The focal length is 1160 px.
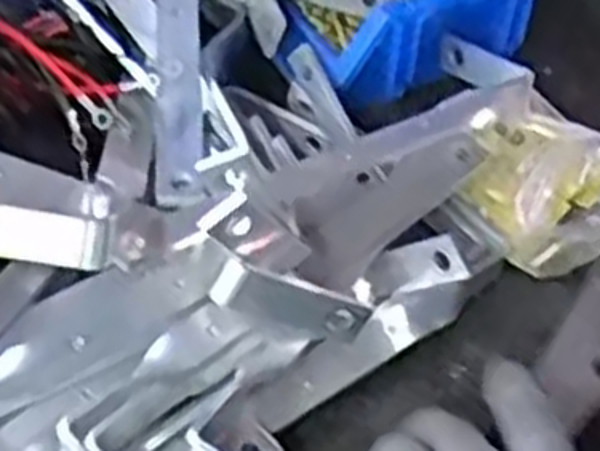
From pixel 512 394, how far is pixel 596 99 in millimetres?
268

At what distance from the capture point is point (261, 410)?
490 millimetres

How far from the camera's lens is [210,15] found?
2.124 feet

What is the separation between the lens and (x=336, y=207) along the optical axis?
0.54m

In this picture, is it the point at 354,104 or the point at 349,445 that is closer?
the point at 349,445

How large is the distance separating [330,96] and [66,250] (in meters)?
0.19

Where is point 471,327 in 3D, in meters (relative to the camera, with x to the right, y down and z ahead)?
(0.081, 0.048, 0.542)

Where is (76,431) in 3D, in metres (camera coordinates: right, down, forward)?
(-0.084, 0.077, 0.436)

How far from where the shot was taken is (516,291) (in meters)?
0.56

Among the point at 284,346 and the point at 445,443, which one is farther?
the point at 284,346

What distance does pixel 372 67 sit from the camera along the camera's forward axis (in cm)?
61.6

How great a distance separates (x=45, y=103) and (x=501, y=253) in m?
0.22

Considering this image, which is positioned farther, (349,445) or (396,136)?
(396,136)

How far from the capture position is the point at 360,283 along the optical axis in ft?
1.74

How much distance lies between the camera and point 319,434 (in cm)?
49.7

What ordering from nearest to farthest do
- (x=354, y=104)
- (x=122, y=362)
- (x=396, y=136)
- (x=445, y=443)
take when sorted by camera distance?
(x=445, y=443) < (x=122, y=362) < (x=396, y=136) < (x=354, y=104)

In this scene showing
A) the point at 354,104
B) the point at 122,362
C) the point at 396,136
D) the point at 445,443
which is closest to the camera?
the point at 445,443

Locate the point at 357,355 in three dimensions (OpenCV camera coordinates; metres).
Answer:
(0.026, 0.058, 0.513)

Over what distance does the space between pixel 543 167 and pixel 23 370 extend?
0.869ft

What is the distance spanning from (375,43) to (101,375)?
22.8 cm

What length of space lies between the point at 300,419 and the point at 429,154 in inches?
5.85

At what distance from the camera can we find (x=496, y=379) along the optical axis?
0.45 meters

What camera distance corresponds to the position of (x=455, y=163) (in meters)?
0.56
